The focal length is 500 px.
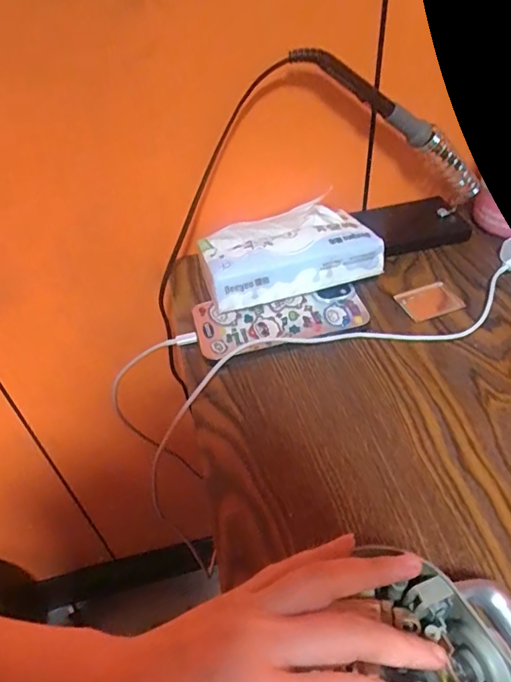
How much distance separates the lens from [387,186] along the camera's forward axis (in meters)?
0.490

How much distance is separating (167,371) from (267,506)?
0.300m

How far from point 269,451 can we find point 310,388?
0.061 metres

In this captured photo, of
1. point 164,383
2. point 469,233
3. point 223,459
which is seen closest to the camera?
point 223,459

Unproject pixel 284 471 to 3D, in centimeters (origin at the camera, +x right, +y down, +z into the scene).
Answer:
(1.9, 8.7, 33.3)

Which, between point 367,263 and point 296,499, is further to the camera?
point 367,263

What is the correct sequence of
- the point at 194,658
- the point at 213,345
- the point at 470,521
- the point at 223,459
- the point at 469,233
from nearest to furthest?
the point at 194,658, the point at 470,521, the point at 223,459, the point at 213,345, the point at 469,233

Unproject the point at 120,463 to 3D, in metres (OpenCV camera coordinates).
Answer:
(-0.214, 0.193, 0.789)

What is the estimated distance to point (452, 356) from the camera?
38.5 centimetres

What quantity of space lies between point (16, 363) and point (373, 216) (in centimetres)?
48.6

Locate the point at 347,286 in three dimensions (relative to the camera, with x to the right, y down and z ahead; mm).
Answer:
(79, -48, 433)

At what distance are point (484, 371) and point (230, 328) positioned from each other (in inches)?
7.80

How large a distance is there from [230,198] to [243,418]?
0.682 ft

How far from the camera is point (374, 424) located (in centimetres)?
35.0

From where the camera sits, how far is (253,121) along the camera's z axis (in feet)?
1.315

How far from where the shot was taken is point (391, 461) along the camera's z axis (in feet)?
1.084

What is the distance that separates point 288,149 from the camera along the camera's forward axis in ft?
1.420

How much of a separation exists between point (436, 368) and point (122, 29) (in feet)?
1.029

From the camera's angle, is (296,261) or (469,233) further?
(469,233)

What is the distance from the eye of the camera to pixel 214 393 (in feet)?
1.245

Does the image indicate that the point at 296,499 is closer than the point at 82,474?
Yes

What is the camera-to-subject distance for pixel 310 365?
15.38 inches

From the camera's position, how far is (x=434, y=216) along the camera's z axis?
0.488 m
